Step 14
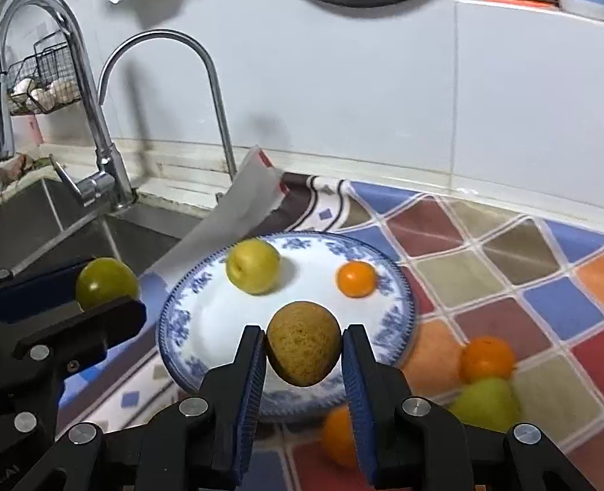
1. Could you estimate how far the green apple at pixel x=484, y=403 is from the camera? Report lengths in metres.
0.185 meters
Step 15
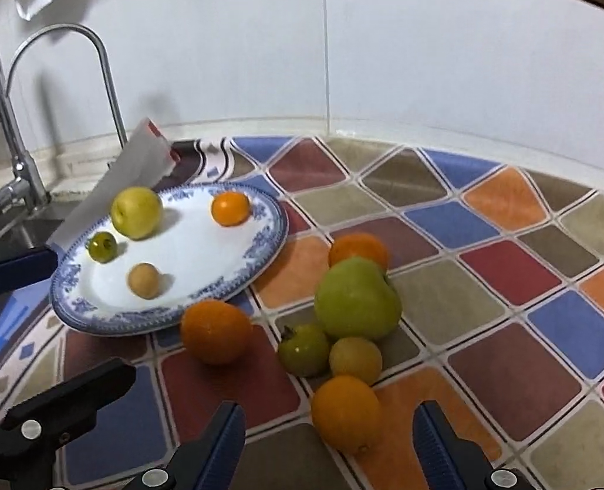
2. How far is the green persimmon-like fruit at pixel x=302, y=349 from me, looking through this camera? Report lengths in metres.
0.179 meters
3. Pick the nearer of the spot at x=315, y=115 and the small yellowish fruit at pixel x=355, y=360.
the small yellowish fruit at pixel x=355, y=360
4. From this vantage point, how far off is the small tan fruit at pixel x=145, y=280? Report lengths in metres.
0.244 meters
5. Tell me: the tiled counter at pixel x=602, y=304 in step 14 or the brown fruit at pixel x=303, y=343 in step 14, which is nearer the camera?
the brown fruit
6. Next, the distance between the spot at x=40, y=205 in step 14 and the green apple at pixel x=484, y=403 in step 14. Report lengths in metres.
0.846 meters
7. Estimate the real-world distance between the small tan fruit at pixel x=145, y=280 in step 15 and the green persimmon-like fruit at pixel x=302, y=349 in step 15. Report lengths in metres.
0.134 meters
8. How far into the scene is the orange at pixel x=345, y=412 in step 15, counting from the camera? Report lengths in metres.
0.144 meters
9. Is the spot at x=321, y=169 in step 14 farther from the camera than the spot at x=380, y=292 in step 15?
yes
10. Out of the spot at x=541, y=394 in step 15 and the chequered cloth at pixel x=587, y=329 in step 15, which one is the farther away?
the chequered cloth at pixel x=587, y=329 in step 15
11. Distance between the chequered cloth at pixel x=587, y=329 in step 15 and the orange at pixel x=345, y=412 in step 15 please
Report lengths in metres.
0.194 meters
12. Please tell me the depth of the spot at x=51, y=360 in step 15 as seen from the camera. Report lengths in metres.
0.211 meters
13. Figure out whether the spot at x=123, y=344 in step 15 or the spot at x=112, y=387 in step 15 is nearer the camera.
the spot at x=112, y=387 in step 15
